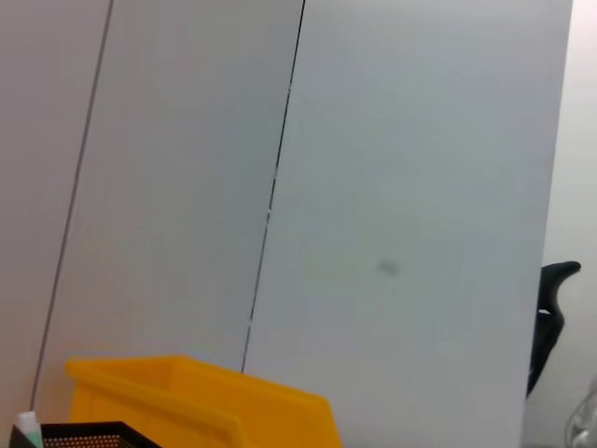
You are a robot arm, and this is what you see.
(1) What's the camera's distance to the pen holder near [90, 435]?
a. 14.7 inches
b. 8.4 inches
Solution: a
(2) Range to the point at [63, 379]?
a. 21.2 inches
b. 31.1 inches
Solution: a
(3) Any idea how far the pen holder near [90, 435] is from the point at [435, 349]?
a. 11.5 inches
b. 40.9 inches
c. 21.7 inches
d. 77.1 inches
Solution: c
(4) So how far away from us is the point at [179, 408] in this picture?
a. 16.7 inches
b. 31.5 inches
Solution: a
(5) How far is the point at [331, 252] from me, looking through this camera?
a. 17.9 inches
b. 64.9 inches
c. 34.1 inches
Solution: c
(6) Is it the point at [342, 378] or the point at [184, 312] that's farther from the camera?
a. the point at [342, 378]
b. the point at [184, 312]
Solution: a
